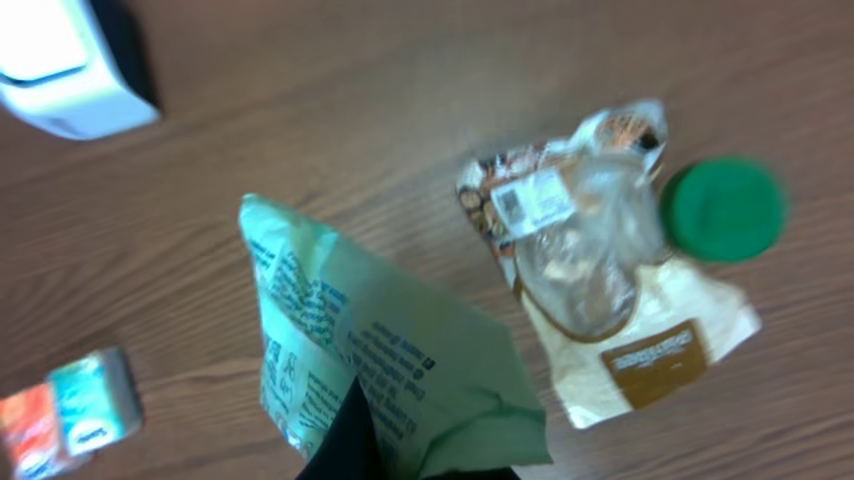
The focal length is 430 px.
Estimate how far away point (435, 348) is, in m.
0.07
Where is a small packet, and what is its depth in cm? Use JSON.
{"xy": [635, 320], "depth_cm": 29.5}
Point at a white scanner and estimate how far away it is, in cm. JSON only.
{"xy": [75, 86], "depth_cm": 32.5}
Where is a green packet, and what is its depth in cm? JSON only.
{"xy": [363, 324], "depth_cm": 8.3}
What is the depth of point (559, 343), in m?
0.33
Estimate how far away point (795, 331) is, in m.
0.33
